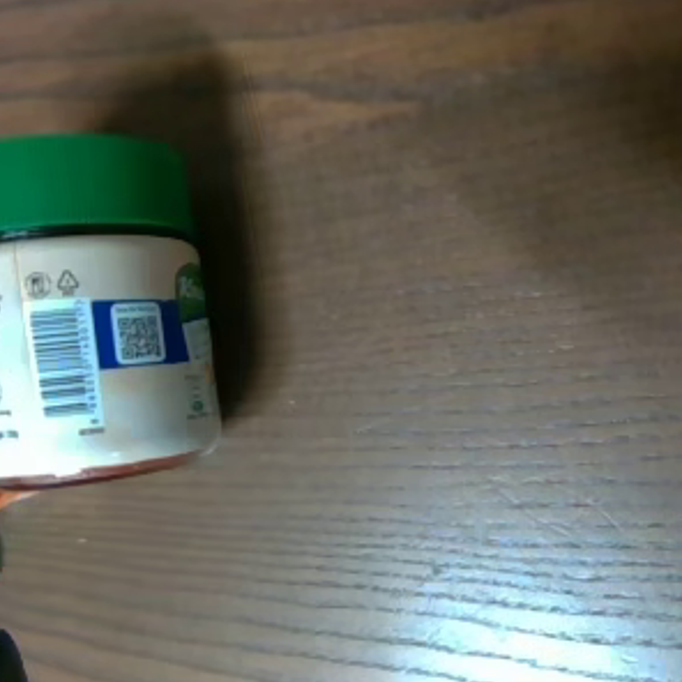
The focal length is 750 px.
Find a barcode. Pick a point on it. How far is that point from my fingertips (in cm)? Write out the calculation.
Where the fingertips would meet: at (381, 681), depth ≈ 9.5 cm
Barcode: at (58, 326), depth ≈ 17.7 cm
Forward = object depth − fingertip depth = 17.7 − 9.5 = 8.2 cm
Right of the fingertips ≈ -7.7 cm
Down from the fingertips ≈ -5.4 cm
Distance = √(forward² + right² + down²) = √(8.2² + (-7.7)² + (-5.4)²) = 12.5 cm
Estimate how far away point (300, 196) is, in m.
0.218
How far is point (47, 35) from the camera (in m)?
0.245
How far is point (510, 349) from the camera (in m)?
0.201
